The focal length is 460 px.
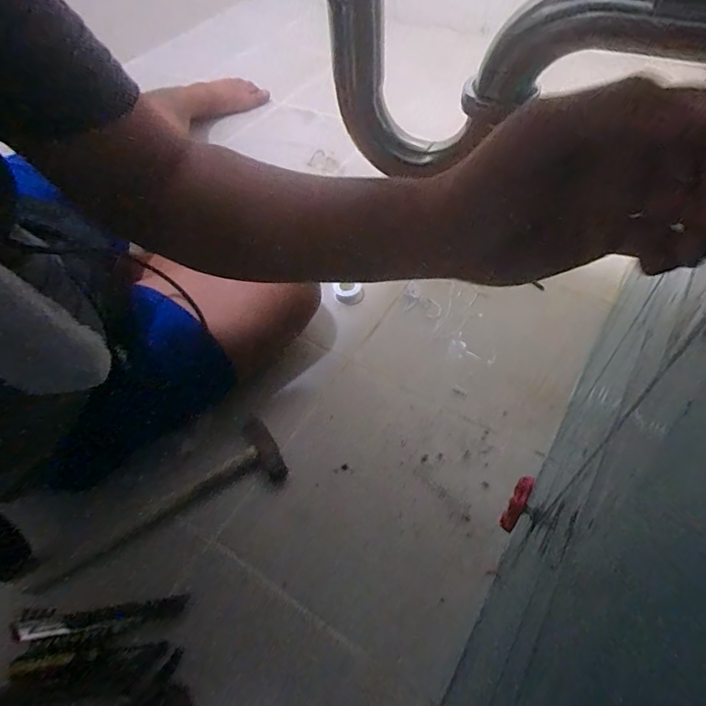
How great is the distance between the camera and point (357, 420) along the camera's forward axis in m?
0.64

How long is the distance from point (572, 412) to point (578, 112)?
473 millimetres

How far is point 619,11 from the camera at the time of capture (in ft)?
0.66

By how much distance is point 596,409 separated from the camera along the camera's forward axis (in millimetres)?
581

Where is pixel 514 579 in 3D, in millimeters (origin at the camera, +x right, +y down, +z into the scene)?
(181, 254, 510)

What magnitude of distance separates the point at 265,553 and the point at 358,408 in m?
0.22

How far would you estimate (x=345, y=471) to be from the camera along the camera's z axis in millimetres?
596

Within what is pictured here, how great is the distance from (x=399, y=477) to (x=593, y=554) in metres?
0.23

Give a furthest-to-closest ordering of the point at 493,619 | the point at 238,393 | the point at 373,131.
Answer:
the point at 238,393 > the point at 493,619 > the point at 373,131

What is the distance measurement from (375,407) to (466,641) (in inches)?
11.75

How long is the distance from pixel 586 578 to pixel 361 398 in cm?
34.3

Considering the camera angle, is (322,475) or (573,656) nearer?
(573,656)

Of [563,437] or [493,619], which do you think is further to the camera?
[563,437]

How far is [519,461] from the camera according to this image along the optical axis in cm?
58.7

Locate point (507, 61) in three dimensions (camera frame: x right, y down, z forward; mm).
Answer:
(80, -151, 235)

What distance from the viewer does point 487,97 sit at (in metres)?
0.25

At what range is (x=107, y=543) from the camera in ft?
1.71

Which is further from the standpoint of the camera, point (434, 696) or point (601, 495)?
point (601, 495)

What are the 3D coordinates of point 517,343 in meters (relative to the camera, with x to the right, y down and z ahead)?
(0.266, -0.016, 0.736)

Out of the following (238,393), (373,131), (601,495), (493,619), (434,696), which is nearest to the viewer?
(373,131)

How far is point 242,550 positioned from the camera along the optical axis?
1.790 ft

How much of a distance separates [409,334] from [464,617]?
400 mm

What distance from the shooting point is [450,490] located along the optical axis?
1.885 feet
